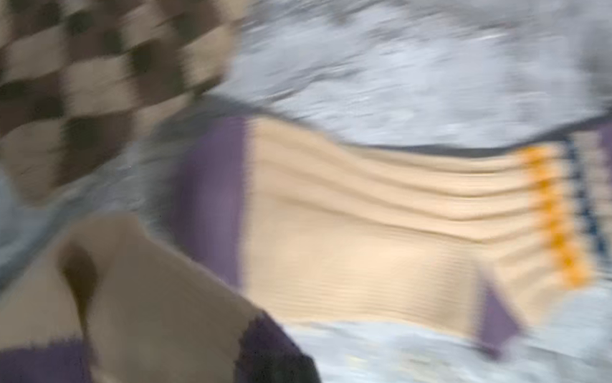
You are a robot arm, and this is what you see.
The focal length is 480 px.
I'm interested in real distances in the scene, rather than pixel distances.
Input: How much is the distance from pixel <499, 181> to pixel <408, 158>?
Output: 52 millimetres.
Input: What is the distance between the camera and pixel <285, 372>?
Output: 92 millimetres.
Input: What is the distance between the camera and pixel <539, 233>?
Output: 256 millimetres.
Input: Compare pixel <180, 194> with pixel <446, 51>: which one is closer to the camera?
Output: Pixel <180, 194>.
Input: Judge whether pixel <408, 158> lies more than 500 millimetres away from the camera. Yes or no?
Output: No.
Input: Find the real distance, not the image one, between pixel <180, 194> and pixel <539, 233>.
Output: 181 millimetres.
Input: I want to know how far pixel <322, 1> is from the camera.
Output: 232 millimetres.
